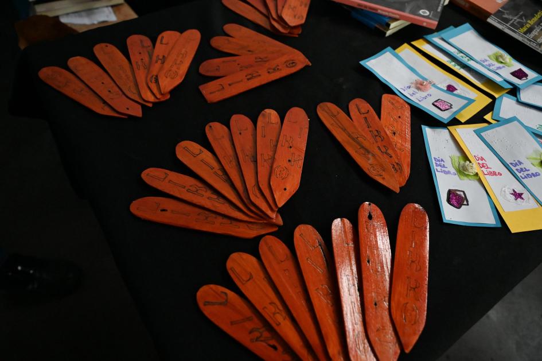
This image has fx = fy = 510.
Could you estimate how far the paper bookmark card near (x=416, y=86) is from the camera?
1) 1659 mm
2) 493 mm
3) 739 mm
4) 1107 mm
3
